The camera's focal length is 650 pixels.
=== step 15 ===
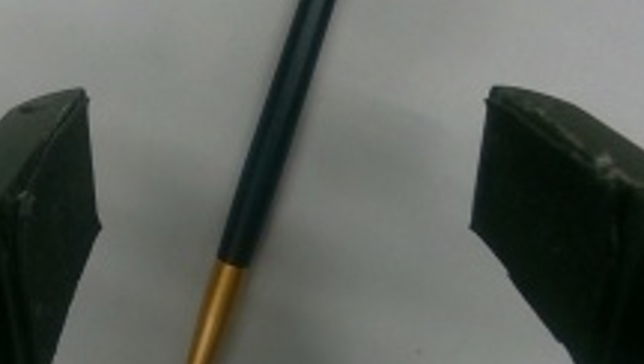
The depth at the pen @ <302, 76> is 13.2 cm.
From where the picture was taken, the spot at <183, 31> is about 13.0 cm away.
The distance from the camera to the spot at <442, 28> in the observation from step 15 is 13.3 cm.
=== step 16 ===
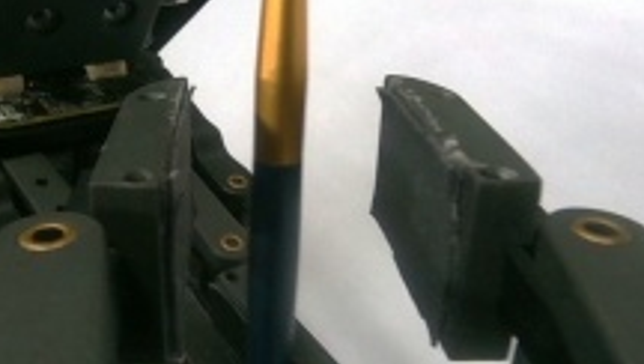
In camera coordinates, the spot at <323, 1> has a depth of 38.2 cm.
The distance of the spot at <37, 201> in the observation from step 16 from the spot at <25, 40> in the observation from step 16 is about 3.9 cm.
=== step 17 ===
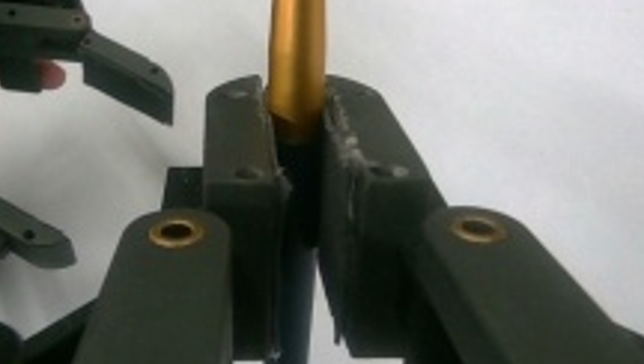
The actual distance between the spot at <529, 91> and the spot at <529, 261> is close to 17.1 cm.
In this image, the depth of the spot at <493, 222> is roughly 7.9 cm.
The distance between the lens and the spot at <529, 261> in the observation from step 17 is 7.2 cm.
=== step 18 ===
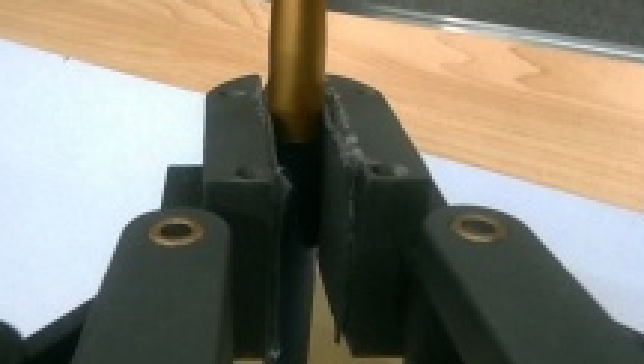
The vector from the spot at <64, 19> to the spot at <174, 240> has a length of 44.3 cm.
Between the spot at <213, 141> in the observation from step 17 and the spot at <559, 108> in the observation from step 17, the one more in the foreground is the spot at <213, 141> in the observation from step 17.
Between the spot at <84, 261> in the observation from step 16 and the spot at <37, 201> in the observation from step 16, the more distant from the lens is the spot at <37, 201> in the observation from step 16.
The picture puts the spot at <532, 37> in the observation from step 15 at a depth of 13.4 cm.
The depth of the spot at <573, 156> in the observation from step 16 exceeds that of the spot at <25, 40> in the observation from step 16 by 8.6 cm.
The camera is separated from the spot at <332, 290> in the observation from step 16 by 25.2 cm.
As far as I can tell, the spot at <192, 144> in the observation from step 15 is 13.5 cm from the camera.
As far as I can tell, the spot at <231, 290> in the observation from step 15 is 13.7 cm from the camera.
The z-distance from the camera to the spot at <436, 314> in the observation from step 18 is 7.9 cm.
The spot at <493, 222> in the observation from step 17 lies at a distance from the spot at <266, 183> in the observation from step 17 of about 2.7 cm.
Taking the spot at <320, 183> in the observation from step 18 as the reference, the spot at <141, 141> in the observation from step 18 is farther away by 23.5 cm.
